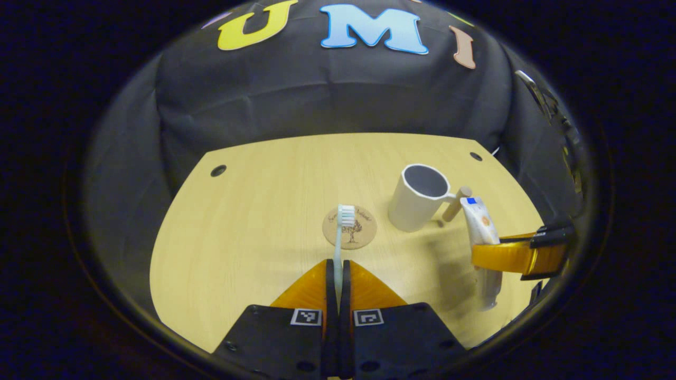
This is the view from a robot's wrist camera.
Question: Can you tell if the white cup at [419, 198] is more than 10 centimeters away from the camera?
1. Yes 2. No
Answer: 1

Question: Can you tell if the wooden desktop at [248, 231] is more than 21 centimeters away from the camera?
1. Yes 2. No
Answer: 1

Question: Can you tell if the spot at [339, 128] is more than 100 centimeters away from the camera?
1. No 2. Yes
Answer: 1

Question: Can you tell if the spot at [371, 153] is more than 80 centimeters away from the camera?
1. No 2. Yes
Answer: 1

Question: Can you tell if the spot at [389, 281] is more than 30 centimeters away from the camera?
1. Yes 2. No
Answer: 2

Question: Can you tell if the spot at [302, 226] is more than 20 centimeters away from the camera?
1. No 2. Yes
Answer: 2

